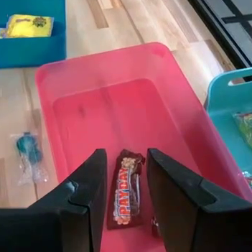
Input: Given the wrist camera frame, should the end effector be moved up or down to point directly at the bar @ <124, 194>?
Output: down
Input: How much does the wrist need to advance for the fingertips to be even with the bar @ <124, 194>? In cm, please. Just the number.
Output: 12.9
